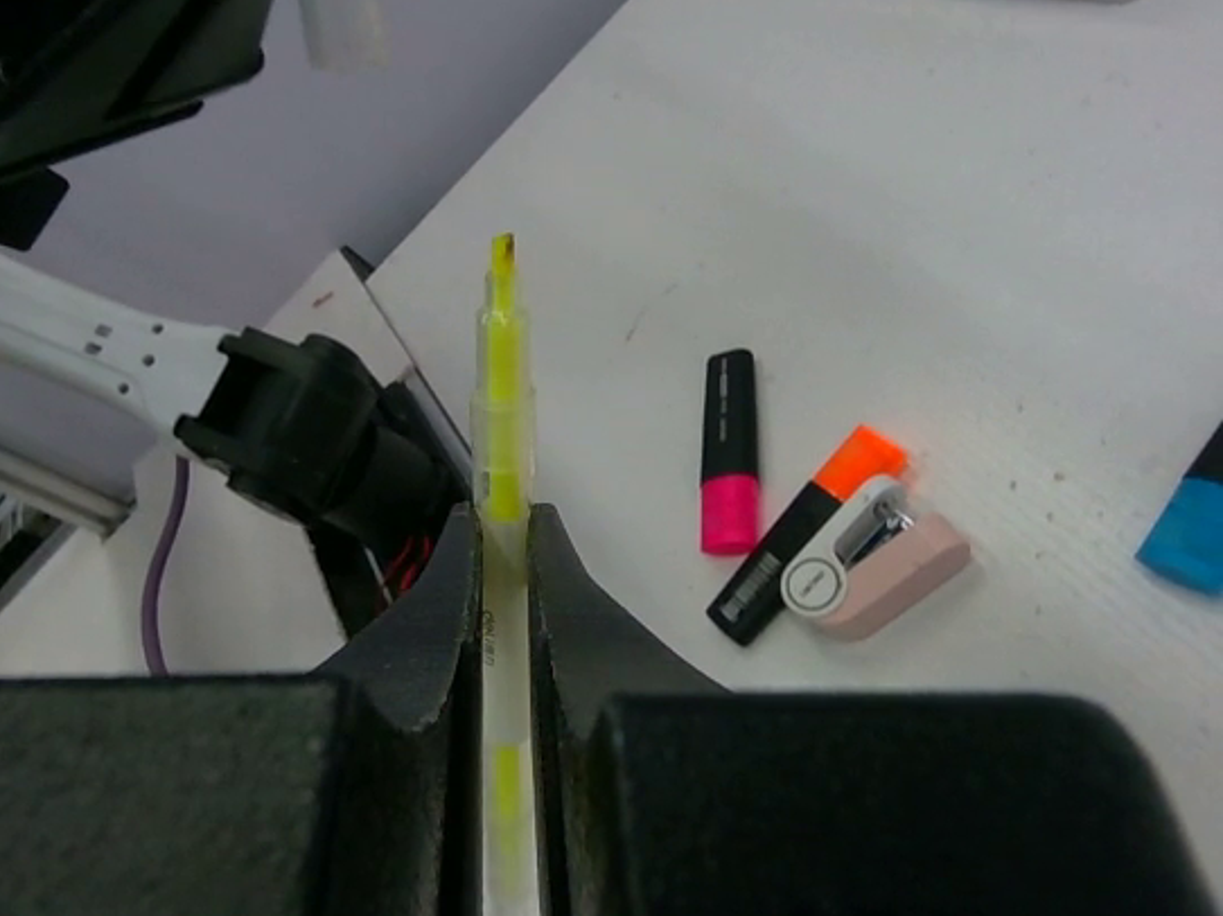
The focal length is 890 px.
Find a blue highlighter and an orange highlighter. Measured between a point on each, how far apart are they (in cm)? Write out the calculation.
Blue highlighter: pixel (1181, 549), depth ≈ 28.3 cm
Orange highlighter: pixel (750, 603), depth ≈ 36.8 cm
Offset across the image ≈ 12.3 cm
Depth offset = 36.8 − 28.3 = 8.5 cm
Distance = √(offset across the image² + depth offset²) = √(12.3² + 8.5²) = 15.0 cm
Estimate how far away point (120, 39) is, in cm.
12.7
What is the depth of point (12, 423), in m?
0.69
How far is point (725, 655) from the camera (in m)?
0.38
